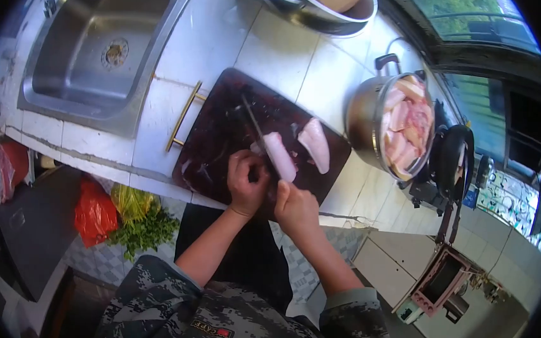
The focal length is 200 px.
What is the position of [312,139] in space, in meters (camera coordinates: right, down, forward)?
(0.087, -0.062, 0.400)

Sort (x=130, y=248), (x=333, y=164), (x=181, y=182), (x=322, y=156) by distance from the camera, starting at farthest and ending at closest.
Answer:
1. (x=130, y=248)
2. (x=333, y=164)
3. (x=322, y=156)
4. (x=181, y=182)

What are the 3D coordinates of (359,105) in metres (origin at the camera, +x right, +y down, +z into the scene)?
(0.197, -0.141, 0.385)

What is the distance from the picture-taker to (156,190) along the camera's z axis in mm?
379

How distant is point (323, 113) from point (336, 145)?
8.3cm

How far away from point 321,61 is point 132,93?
42.6cm

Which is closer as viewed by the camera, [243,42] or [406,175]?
[243,42]

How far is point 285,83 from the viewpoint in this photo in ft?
1.298

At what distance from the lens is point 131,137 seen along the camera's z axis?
32.5 cm

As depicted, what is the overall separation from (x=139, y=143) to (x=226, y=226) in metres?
0.249

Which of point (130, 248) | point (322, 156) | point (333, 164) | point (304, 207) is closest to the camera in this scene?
point (304, 207)

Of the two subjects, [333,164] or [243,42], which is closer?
[243,42]

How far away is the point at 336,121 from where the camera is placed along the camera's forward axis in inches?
18.01

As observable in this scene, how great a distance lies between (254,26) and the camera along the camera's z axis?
0.334 metres

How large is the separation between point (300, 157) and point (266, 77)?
187 mm

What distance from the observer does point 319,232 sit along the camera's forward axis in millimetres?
327

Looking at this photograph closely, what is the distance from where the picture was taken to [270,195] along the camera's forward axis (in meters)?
0.371

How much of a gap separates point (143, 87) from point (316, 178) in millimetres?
426

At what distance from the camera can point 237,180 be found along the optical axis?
33.1cm

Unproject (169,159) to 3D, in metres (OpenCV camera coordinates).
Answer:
(-0.206, -0.022, 0.364)

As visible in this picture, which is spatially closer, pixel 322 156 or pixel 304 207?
pixel 304 207

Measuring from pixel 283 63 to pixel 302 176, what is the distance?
25.5 cm

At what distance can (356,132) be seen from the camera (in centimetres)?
41.3
